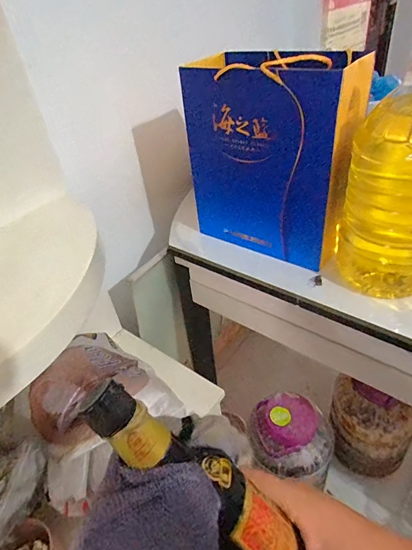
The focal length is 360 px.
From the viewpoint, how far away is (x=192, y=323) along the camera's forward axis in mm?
969

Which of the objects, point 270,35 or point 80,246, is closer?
point 80,246

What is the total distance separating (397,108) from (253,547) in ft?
1.651

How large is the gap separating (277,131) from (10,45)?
0.418m

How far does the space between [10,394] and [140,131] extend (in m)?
0.599

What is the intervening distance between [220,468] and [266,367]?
1079mm

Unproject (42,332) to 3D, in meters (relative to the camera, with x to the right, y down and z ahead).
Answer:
(-0.198, 0.069, 0.441)

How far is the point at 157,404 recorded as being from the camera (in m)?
0.558

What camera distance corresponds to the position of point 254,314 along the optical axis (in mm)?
751

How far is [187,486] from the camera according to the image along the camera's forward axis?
21.8 cm

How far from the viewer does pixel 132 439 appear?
221 mm

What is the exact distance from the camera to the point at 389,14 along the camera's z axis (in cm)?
206.5

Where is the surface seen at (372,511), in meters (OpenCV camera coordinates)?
(0.445, 0.628, 0.986)

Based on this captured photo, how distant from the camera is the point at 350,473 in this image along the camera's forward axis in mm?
1024

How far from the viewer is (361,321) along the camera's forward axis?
0.557 m

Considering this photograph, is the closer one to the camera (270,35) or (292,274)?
(292,274)

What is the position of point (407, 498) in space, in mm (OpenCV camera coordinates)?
(532, 587, 972)

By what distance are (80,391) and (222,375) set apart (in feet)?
2.707

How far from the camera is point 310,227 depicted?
596 mm

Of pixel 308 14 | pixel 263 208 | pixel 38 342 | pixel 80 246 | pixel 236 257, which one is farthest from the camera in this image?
pixel 308 14

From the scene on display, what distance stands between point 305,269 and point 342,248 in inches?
2.92

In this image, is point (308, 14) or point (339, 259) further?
point (308, 14)

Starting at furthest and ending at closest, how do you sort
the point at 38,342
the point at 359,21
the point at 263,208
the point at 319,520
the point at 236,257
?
the point at 359,21, the point at 236,257, the point at 263,208, the point at 38,342, the point at 319,520
